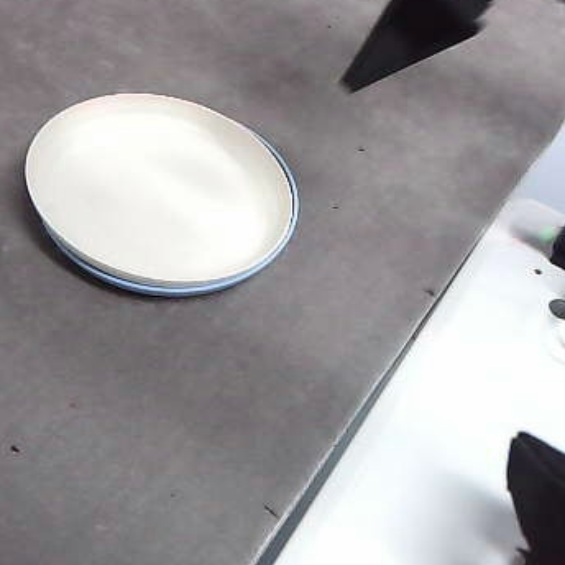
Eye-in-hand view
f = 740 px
### Grasp planning: width of the white plate at <160, 186>, in centimetres?
20.4 cm.

### From the camera, how far is the white plate at <160, 186>, in centimetres?
59.6 cm.

